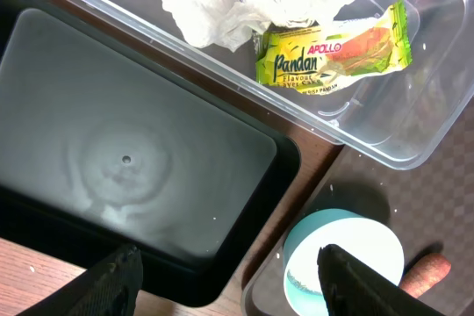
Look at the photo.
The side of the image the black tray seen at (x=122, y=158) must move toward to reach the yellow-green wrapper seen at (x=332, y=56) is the right.
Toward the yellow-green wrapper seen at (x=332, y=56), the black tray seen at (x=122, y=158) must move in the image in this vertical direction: up.
